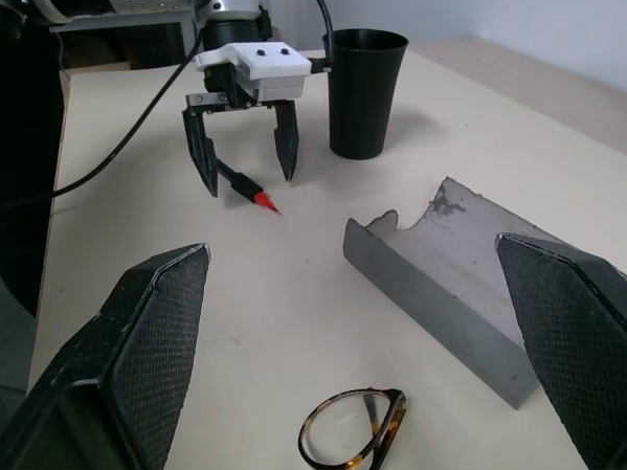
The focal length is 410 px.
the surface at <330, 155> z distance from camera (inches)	17.3
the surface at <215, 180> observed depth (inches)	13.9
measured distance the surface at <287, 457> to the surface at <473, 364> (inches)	4.6
